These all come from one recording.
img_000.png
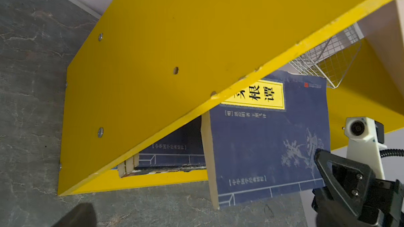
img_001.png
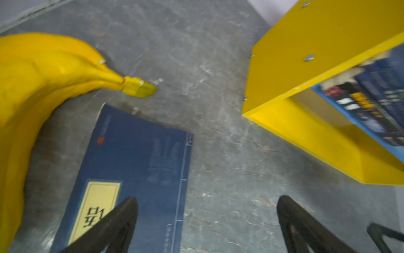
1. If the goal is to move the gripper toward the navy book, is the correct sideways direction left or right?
left
